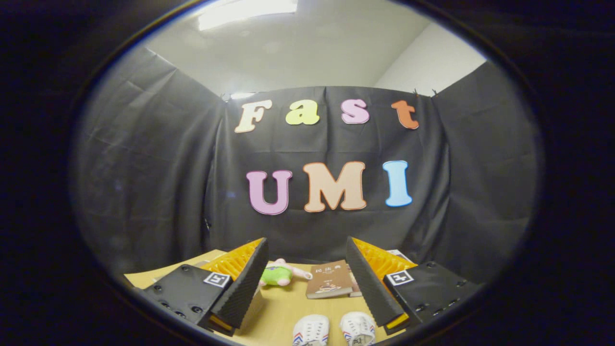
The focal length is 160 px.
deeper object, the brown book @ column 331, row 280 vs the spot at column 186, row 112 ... the spot at column 186, row 112
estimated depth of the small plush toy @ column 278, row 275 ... 48.8cm
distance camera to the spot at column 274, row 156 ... 104.0cm
